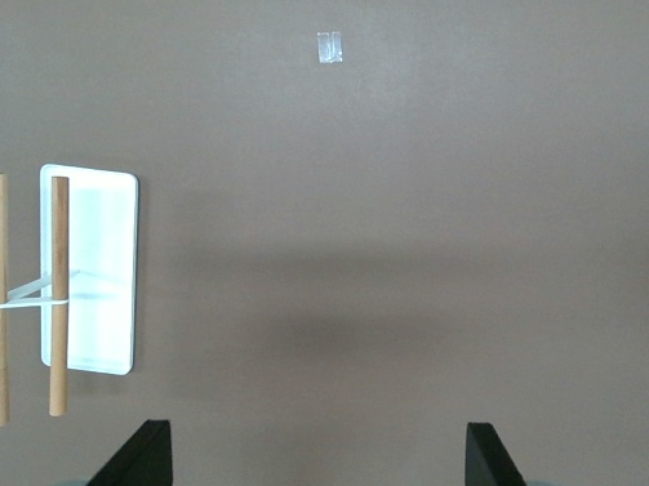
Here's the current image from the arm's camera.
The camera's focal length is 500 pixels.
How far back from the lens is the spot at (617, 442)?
23 inches
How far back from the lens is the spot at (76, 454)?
25 inches
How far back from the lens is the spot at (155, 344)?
24 inches
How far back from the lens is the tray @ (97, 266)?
23 inches
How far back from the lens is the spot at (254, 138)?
21 inches
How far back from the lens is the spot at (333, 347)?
23 inches
